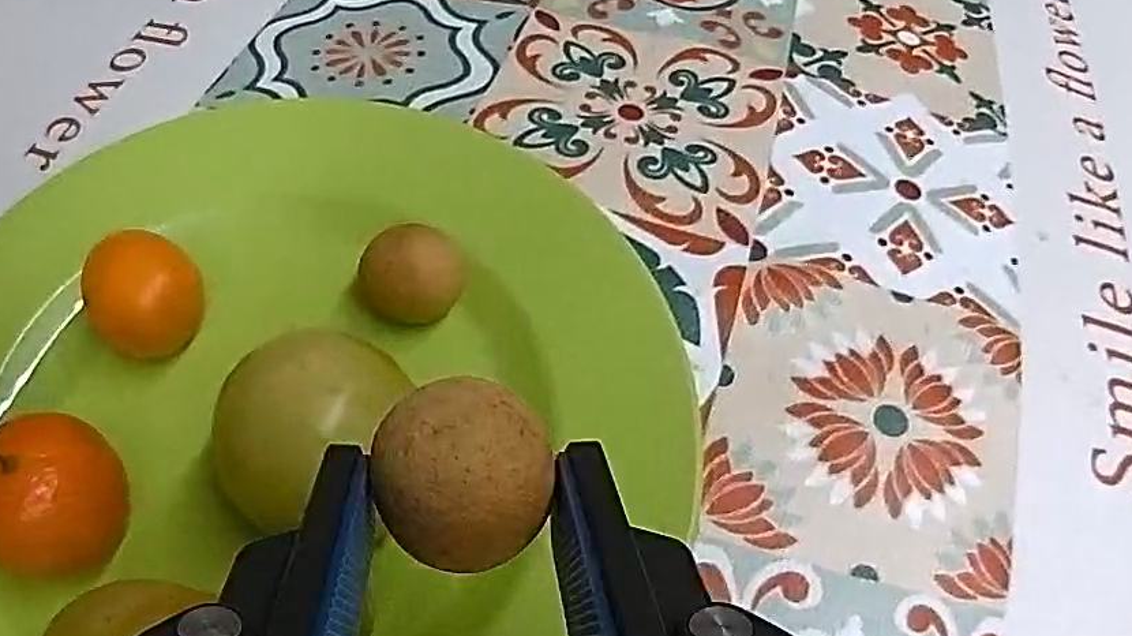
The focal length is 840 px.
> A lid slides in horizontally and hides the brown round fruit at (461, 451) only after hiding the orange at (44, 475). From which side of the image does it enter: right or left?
left
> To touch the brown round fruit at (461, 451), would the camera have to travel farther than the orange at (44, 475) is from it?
no
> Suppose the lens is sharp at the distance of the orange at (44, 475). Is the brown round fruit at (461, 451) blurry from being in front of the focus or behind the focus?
in front of the focus
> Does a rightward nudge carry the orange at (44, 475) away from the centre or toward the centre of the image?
toward the centre
